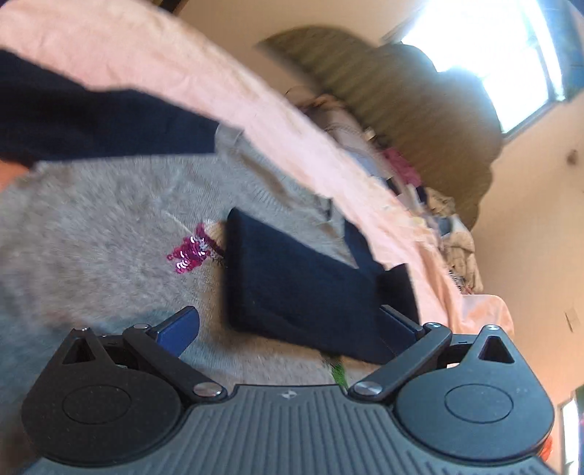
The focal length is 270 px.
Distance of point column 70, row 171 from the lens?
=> 132 mm
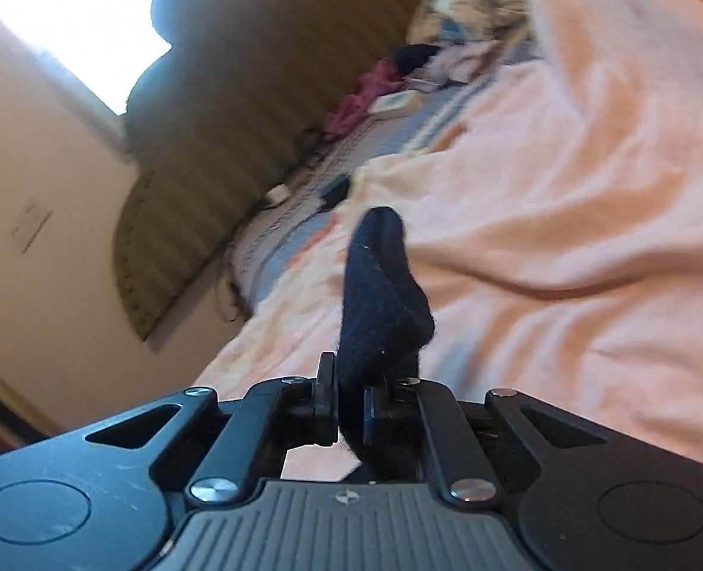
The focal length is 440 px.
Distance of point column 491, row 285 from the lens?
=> 253 mm
